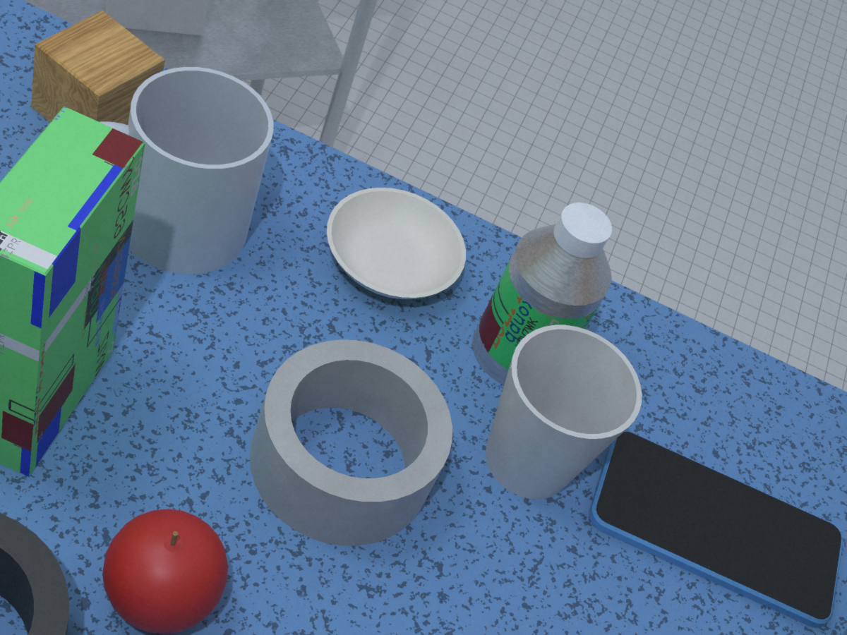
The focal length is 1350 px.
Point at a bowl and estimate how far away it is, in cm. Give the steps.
Location: (396, 243)
Opposite edges: (331, 211), (459, 275)
Size in the image = sqrt((459 - 331)**2 + (275 - 211)**2) = 143 px
True size ~ 9.0 cm
Distance from the camera = focal length * true size / size in the image = 1350 * 9.0 / 143 = 85.0 cm
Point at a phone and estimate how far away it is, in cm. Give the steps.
Location: (718, 528)
Opposite edges: (600, 474), (837, 581)
Size in the image = sqrt((837 - 600)**2 + (581 - 474)**2) = 260 px
True size ~ 15.3 cm
Distance from the camera = focal length * true size / size in the image = 1350 * 15.3 / 260 = 79.4 cm
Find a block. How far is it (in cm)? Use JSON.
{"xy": [91, 70], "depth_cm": 82.1}
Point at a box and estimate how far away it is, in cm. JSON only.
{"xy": [61, 274], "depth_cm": 60.1}
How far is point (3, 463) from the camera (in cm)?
70.4
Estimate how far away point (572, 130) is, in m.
2.371
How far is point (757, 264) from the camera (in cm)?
228.6
